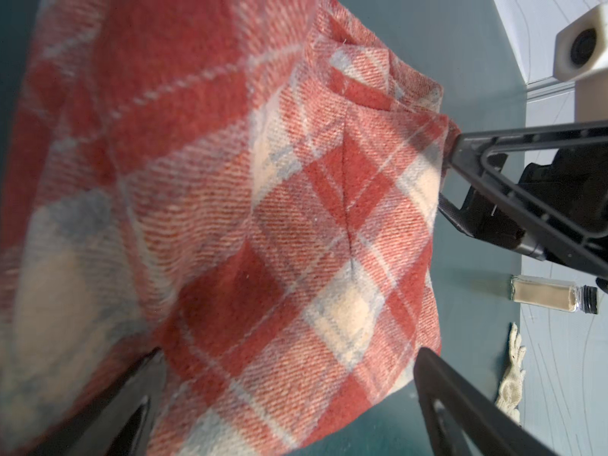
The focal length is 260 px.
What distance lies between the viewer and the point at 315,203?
0.14 m

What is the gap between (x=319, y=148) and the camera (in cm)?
13.6

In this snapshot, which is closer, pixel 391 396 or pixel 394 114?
pixel 394 114

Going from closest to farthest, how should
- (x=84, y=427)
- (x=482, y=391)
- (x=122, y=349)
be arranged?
1. (x=84, y=427)
2. (x=122, y=349)
3. (x=482, y=391)

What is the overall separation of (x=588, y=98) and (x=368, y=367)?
0.652ft

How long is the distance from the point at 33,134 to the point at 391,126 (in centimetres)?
16.8

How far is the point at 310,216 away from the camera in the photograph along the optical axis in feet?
0.45

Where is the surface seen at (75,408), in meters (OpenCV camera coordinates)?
(-0.069, 0.051, 0.074)

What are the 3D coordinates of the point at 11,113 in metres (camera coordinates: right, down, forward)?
(-0.090, -0.033, 0.072)

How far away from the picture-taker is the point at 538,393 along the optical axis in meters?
0.58

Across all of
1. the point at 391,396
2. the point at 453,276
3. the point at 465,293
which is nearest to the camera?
the point at 391,396

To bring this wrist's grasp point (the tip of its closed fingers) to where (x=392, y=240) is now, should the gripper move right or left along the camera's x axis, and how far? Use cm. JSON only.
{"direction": "right", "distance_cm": 5.8}

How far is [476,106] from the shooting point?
36.8 cm

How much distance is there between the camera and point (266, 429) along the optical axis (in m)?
0.11

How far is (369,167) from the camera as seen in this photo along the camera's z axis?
150 millimetres

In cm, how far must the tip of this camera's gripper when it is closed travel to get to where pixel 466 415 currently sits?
5.5

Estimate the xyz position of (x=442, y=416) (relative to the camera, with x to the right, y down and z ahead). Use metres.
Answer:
(0.044, 0.056, 0.087)

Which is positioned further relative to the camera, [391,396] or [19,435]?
[391,396]

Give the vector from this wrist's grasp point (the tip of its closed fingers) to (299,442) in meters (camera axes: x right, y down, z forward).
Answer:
(0.004, 0.039, 0.019)

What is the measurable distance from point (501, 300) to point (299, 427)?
0.48m

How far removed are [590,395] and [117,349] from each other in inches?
31.02

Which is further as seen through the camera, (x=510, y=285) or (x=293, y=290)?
(x=510, y=285)

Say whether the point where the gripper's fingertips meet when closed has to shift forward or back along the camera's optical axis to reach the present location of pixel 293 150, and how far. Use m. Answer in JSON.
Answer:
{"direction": "forward", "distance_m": 0.034}

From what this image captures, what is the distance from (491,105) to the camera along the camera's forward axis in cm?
41.9

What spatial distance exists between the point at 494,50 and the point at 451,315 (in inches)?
16.11

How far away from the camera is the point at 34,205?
6.5 cm
